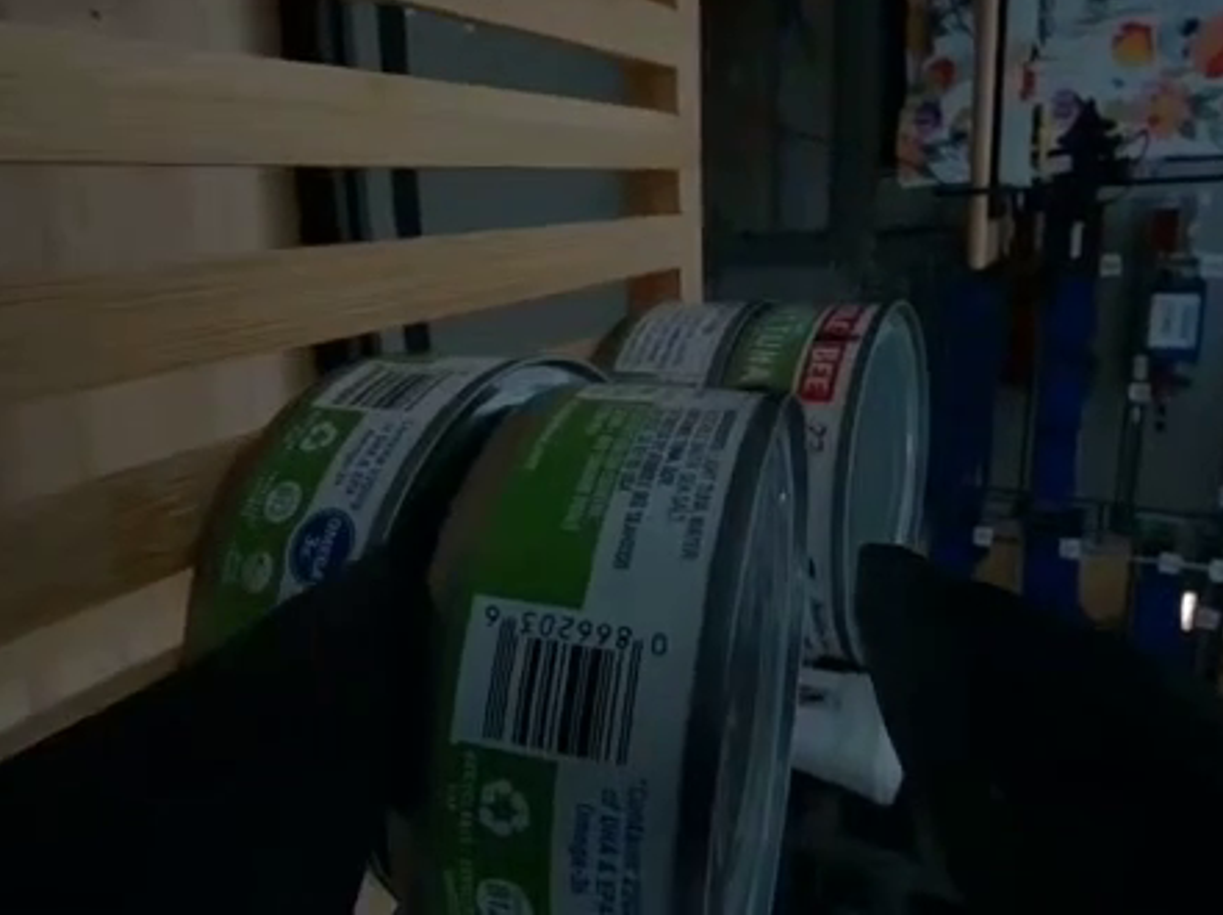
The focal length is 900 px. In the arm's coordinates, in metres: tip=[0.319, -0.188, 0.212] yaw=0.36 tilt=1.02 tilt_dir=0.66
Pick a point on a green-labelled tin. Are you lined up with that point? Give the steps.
Green-labelled tin: pixel (617, 583)
Where the gripper would land if it went straight down: (639, 574)
Error right in the image: about -0.016 m
Error up in the image: about 0.004 m
Image right, in the arm's axes = (cos(yaw), sin(yaw)) = (cos(0.36), sin(0.36)) = (0.936, 0.352)
Image up, in the arm's axes = (-sin(yaw), cos(yaw)) = (-0.352, 0.936)
Move = error right * image right + error up * image up = -0.016 * (0.936, 0.352) + 0.004 * (-0.352, 0.936) = (-0.016, -0.002) m
Goal = tip + move = (0.319, -0.188) + (-0.016, -0.002) = (0.303, -0.190) m
Length of the move = sqrt((-0.016)^2 + (-0.002)^2) = 0.016 m
Lined up (within 0.02 m)? 0.016 < 0.02, so yes
